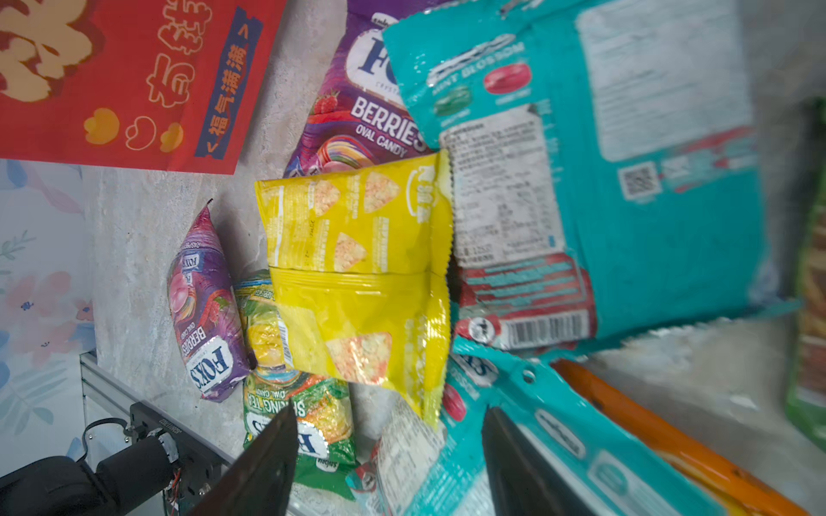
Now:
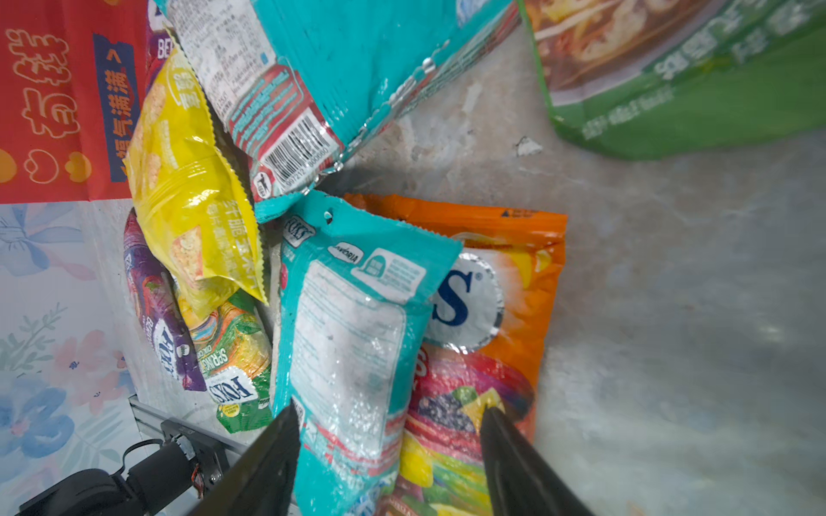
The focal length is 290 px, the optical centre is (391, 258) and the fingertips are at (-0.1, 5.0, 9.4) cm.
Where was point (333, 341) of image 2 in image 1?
out of view
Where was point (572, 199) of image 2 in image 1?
[768, 459]
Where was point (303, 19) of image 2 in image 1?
[611, 233]
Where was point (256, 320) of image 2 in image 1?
[346, 387]
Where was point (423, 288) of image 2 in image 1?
out of view
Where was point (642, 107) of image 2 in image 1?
out of view
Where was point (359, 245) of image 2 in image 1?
[573, 431]
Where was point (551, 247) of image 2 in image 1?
out of view
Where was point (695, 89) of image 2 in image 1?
out of view
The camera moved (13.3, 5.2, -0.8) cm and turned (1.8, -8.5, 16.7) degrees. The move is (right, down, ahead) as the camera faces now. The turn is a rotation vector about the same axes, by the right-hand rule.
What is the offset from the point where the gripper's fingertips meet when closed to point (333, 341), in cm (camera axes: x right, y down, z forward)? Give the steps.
In image 1: out of view, so can't triangulate
Depth by eye ≈ 11.1 cm
Right of the camera ≈ -2.2 cm
Down from the camera ≈ 3.0 cm
Offset = (right, down, depth) - fingertips = (-2.2, 3.0, 11.1) - (-0.1, 5.0, 9.4) = (-2.1, -2.0, 1.7) cm
Between the fingers? no
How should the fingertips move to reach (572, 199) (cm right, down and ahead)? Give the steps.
In image 1: (768, 459)
Lens distortion: small
Corrected for the turn = (768, 459) rotated by (-1.8, 8.5, -16.7) degrees = (986, 370)
Shift in x = 986 - 572 = 414 px
Pixels from centre = 986 - 391 = 595 px
Depth = (focal length × move right - pixels from centre × move ahead) / shift = (290 × 13.3 - 595 × (-0.8)) / 414 = (3857 - (-476)) / 414 = 4333 / 414 = 10.5 cm
Right of the camera = (x - centre x) × depth / focal length = (572 - 391) × 10.5 / 290 = 6.6 cm
Down from the camera = (y - centre y) × depth / focal length = (199 - 258) × 10.5 / 290 = -2.1 cm
Offset = (right, down, depth) - fingertips = (6.6, -2.1, 10.5) - (-0.1, 5.0, 9.4) = (6.7, -7.1, 1.1) cm
Between the fingers? no
